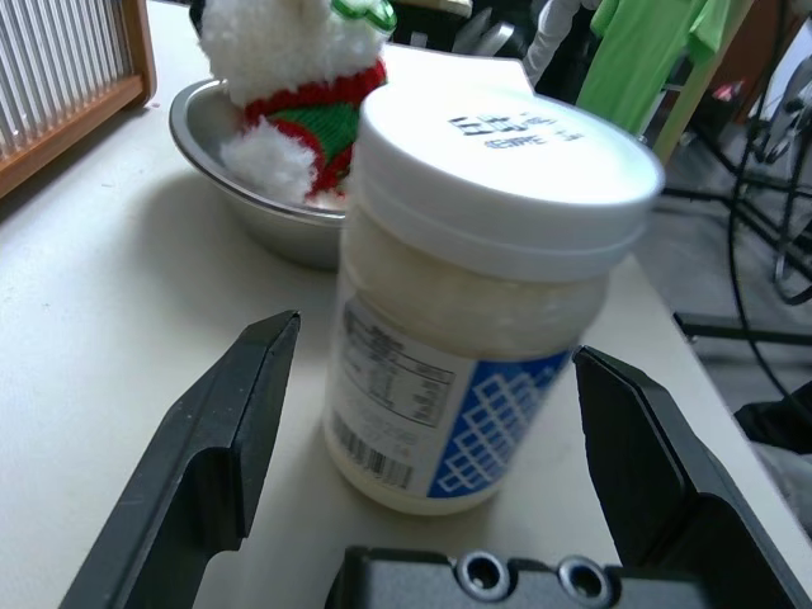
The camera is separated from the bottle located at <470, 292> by 0.091 meters.
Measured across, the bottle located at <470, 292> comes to 0.053 meters.
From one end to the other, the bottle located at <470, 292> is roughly 0.111 meters.
